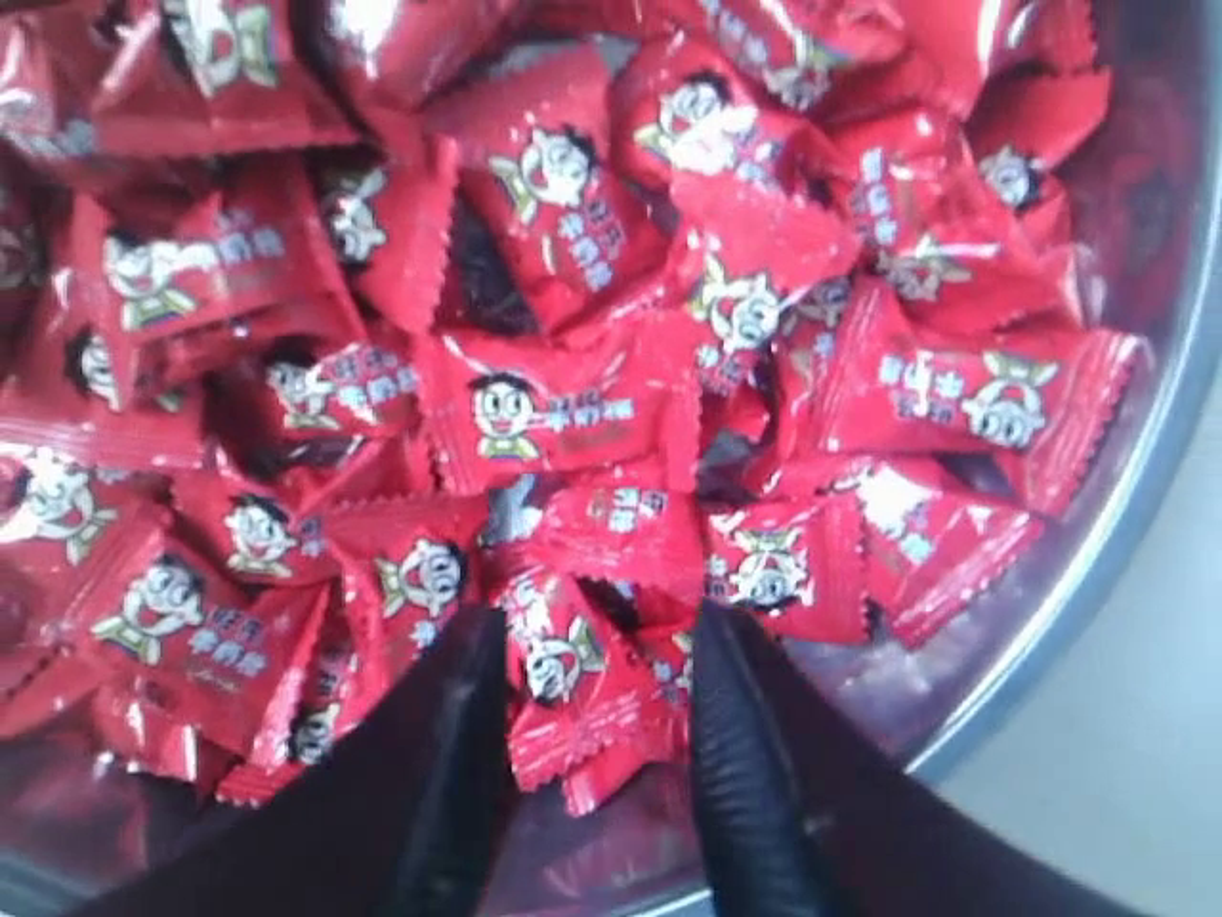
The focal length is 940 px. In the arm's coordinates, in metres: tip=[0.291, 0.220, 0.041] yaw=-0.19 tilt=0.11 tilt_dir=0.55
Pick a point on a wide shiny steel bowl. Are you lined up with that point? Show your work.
Wide shiny steel bowl: at (83, 830)
Where the gripper would land: (581, 537)
Gap right in the picture: about -0.079 m
Gap up in the picture: about -0.043 m
Picture right, in the arm's axes = (cos(yaw), sin(yaw)) = (cos(-0.19), sin(-0.19)) = (0.982, -0.189)
Picture up, in the arm's axes = (-sin(yaw), cos(yaw)) = (0.189, 0.982)
Move = gap right * picture right + gap up * picture up = -0.079 * (0.982, -0.189) + (-0.043) * (0.189, 0.982) = (-0.086, -0.027) m
Goal = tip + move = (0.291, 0.220) + (-0.086, -0.027) = (0.205, 0.193) m
Distance to move = sqrt((-0.086)^2 + (-0.027)^2) = 0.090 m
Lined up (within 0.02 m)? 0.090 >= 0.02, so no
